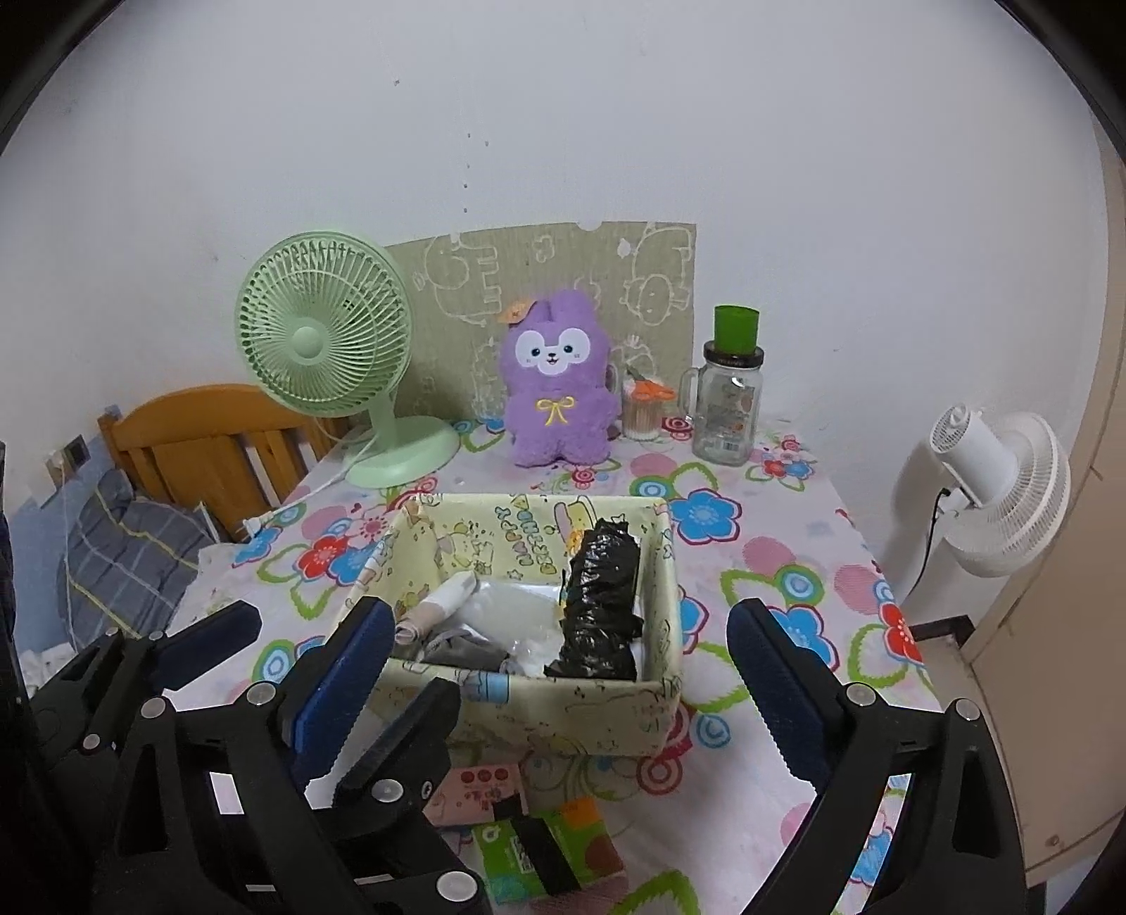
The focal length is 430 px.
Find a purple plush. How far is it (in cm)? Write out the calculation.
Pixel: (557, 388)
Edge pixels: (505, 384), (607, 374)
Size in pixels = sqrt((607 - 505)^2 + (384 - 374)^2) = 102 px
True size ≈ 12.7 cm
Depth = focal length * true size / size in pixels = 430 * 12.7 / 102 = 53.5 cm
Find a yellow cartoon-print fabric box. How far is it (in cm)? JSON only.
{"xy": [585, 718], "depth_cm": 20.0}
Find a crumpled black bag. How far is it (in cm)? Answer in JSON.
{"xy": [602, 606], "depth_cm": 25.0}
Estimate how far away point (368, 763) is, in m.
0.07
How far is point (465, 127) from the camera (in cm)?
42.1
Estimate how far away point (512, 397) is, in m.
0.53
